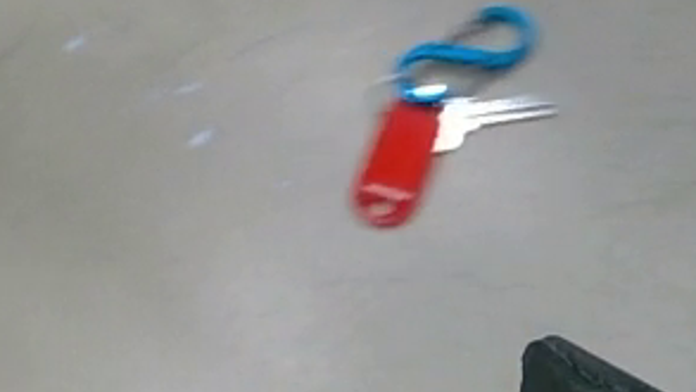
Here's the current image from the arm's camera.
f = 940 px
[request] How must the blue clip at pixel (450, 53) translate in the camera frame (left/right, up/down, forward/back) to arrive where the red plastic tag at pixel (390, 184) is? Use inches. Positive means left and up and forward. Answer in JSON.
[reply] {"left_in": 0.9, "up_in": -1.8, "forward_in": -0.3}
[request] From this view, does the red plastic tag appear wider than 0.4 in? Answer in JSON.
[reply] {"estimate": true}
